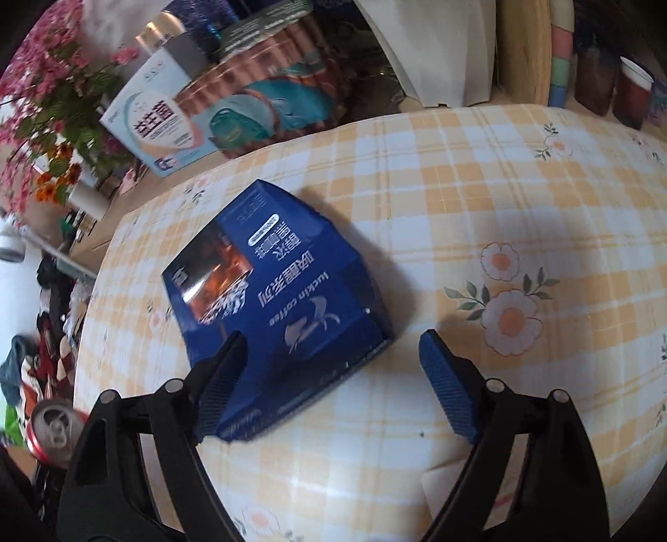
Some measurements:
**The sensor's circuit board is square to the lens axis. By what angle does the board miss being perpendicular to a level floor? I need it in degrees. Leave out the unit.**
57

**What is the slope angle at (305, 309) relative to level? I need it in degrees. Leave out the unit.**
27

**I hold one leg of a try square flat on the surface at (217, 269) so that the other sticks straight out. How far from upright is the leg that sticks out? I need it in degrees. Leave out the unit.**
27

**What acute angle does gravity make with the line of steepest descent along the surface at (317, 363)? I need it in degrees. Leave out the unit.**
33

